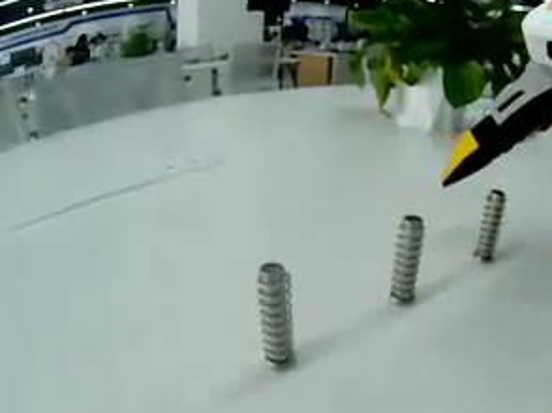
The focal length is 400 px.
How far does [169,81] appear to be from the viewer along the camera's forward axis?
3.507ft

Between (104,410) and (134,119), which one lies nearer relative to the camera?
(104,410)

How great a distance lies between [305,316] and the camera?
0.771 ft

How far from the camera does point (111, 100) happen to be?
994 millimetres

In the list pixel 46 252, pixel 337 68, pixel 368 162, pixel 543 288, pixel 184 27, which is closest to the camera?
pixel 543 288

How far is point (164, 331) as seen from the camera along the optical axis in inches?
9.10

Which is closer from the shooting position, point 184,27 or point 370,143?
point 370,143

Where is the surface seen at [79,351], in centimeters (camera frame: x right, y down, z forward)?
(-12.8, 8.2, 21.7)

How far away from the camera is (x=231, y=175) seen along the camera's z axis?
483mm

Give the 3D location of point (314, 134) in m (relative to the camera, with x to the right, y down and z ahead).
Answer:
(0.061, -0.123, 0.666)

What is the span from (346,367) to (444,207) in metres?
0.243

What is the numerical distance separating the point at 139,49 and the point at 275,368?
338.0 cm

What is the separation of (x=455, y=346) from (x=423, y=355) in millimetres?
22

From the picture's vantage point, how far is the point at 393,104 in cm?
74.6

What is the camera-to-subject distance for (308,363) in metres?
0.198

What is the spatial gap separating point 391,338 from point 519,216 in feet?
0.793

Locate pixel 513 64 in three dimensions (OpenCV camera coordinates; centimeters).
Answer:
(40.6, -28.0, 59.9)

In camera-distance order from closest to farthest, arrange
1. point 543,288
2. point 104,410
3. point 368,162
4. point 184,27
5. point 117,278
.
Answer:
point 104,410, point 543,288, point 117,278, point 368,162, point 184,27

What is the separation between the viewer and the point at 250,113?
2.831 ft

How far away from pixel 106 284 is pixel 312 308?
161 millimetres

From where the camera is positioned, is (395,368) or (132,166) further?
(132,166)

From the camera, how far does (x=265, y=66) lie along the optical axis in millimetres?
3356

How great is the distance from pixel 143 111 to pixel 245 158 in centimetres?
63.0
